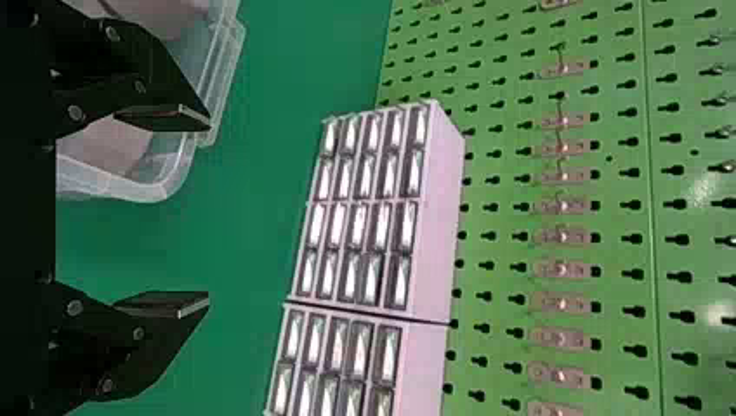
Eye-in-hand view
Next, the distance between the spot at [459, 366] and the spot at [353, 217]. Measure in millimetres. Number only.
290
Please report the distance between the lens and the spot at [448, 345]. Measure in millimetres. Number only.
609
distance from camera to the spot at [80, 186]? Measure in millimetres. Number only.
263
